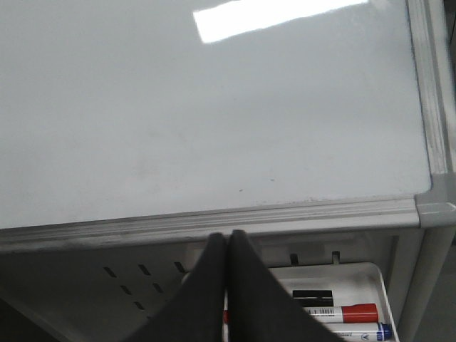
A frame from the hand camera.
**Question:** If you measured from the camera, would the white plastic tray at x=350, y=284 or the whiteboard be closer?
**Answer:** the whiteboard

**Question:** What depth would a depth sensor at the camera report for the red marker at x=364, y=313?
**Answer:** 32.3 centimeters

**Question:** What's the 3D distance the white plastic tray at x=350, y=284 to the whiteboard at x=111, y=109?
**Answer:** 27.5 centimeters

